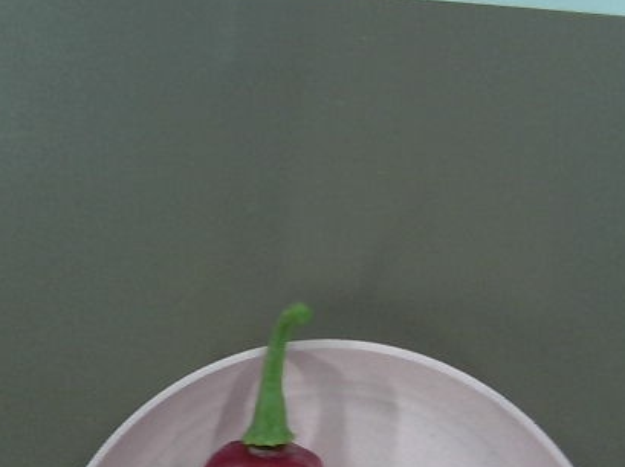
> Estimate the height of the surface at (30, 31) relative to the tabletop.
approx. 0 mm
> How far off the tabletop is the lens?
approx. 276 mm
